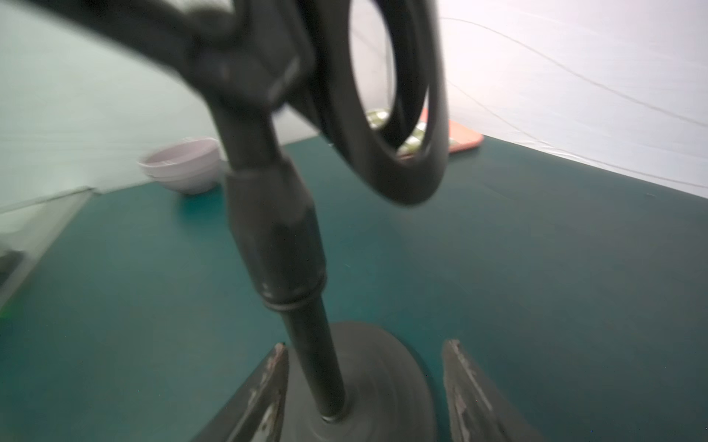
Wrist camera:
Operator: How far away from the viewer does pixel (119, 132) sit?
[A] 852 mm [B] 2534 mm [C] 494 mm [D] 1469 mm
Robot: [C] 494 mm
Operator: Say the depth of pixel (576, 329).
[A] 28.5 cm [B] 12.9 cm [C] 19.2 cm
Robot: [C] 19.2 cm
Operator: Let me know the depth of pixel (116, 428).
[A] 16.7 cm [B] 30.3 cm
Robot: [A] 16.7 cm
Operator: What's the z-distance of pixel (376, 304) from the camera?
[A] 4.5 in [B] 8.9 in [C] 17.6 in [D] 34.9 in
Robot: [B] 8.9 in
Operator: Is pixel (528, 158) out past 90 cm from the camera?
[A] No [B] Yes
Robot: [A] No
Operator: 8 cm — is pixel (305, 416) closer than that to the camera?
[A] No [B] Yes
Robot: [A] No
